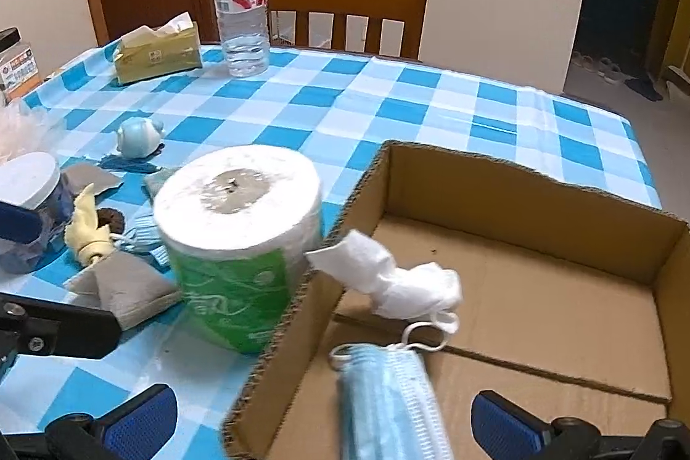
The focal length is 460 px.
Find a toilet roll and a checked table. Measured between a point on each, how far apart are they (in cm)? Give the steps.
Toilet roll: at (240, 245), depth ≈ 23.5 cm
Checked table: at (403, 103), depth ≈ 53.7 cm
Offset in the image plane ≈ 25.0 cm
Depth offset = 53.7 - 23.5 = 30.2 cm
Distance = √(offset in the image plane² + depth offset²) = √(25.0² + 30.2²) = 39.2 cm
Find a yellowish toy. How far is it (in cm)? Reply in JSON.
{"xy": [89, 232], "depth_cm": 35.4}
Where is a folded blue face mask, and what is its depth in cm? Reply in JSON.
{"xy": [397, 430], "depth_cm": 22.4}
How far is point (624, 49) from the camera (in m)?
2.83
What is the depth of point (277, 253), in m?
0.25
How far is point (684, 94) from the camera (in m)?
2.49
